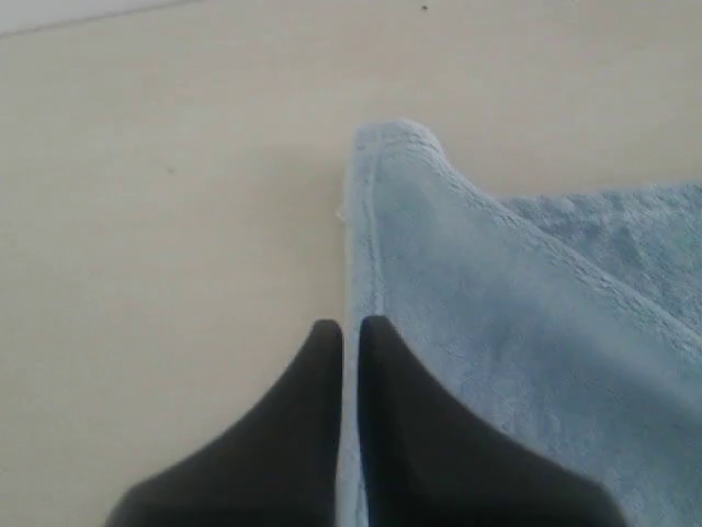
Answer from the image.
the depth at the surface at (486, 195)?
30.4 cm from the camera.
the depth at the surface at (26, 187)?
41.8 cm from the camera.
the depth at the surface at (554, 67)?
34.5 cm from the camera.
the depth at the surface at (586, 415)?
25.8 cm from the camera.
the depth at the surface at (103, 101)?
43.2 cm from the camera.
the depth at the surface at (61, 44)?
46.9 cm from the camera.
